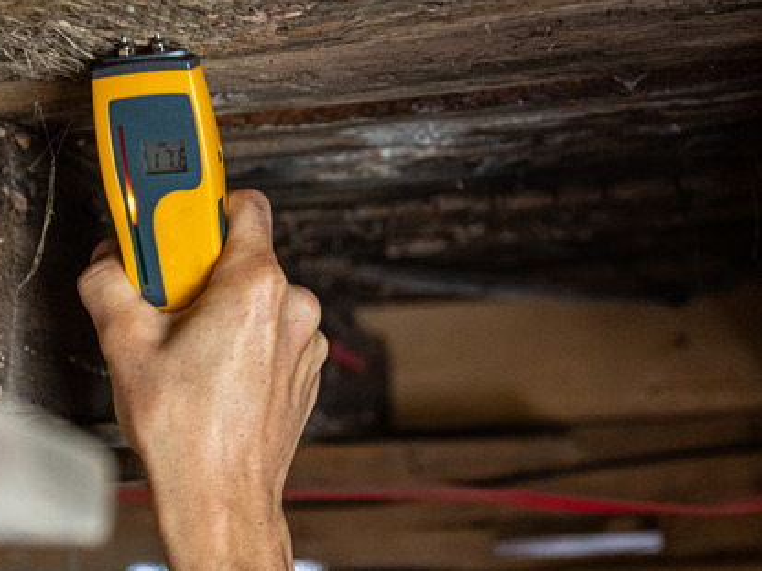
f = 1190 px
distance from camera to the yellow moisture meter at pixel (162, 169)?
64.3 centimeters
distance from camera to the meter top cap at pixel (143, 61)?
61.5 centimeters
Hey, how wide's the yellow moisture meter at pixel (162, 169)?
6.6 centimeters
